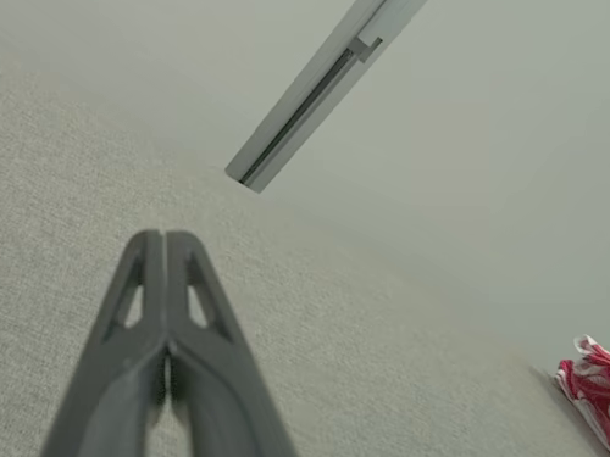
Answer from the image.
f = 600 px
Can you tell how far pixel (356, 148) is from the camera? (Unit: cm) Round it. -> It's roughly 85 cm from the lens.
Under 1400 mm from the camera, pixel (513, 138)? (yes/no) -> Yes.
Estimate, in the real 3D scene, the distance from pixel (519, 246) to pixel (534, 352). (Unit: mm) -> Approximately 231 mm.
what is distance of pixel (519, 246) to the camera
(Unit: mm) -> It's 979 mm away.
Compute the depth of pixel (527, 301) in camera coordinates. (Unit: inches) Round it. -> It's 41 in away.
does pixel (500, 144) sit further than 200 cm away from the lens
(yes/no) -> No.
